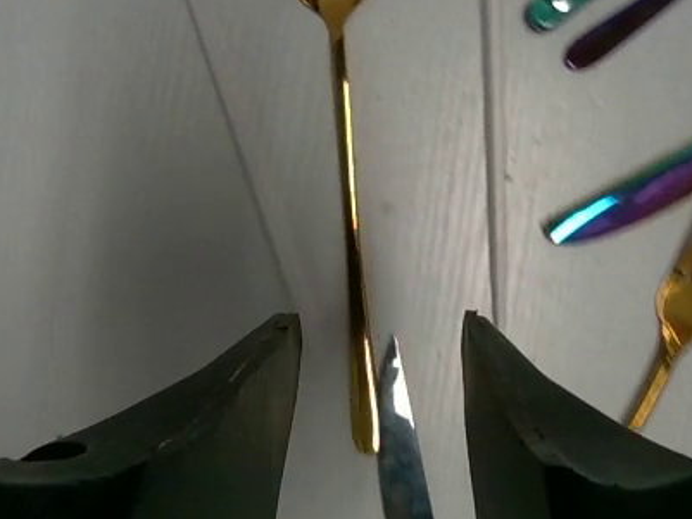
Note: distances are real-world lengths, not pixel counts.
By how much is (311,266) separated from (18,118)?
112mm

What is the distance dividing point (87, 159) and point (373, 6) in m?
0.112

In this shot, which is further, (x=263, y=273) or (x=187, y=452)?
(x=263, y=273)

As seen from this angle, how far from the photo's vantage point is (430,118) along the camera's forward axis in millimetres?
236

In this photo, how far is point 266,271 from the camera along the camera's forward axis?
0.243 meters

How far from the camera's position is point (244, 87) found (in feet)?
0.779

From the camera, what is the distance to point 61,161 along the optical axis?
0.242 metres

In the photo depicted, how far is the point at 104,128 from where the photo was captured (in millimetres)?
240

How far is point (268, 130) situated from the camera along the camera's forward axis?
239 millimetres

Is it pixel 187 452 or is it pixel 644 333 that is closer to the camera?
pixel 187 452

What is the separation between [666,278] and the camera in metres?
0.239

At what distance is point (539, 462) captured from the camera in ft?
0.233

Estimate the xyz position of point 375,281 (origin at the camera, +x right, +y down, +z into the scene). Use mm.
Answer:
(11, 8, 243)

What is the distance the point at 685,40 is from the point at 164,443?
23.0 cm

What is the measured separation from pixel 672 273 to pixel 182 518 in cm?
21.3

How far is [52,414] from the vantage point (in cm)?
25.1

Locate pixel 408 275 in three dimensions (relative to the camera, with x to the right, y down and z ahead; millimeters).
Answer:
(23, 6, 242)

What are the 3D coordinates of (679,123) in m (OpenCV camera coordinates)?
(0.120, -0.049, 0.233)

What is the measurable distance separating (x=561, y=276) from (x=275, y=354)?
5.80 inches

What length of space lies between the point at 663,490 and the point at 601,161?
214 millimetres
